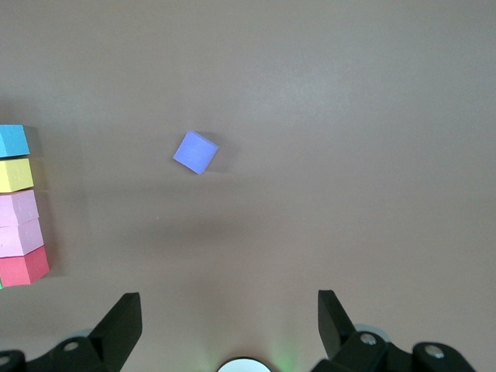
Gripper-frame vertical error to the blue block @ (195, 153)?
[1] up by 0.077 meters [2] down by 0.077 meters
[1] up by 0.077 meters
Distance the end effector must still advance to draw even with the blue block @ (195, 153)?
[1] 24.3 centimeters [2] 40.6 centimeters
[2] 40.6 centimeters
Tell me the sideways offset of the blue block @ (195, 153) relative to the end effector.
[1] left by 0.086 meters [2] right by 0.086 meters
[1] left by 0.086 meters
